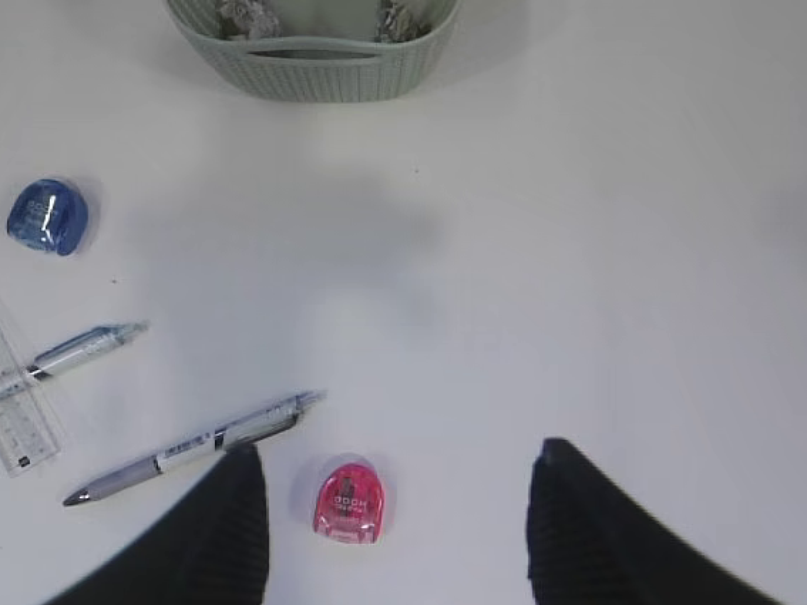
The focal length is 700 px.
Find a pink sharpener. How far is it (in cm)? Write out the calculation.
Pixel: (350, 500)
Endpoints: (345, 543), (356, 461)
Apparent size = √((356 - 345)² + (543 - 461)²) = 83 px
Actual size ≈ 4.3 cm
Distance from the camera = focal length · actual size / apparent size = 700 · 4.3 / 83 = 36.3 cm
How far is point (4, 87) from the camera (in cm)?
42.5
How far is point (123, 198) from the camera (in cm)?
41.7
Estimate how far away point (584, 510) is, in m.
0.092
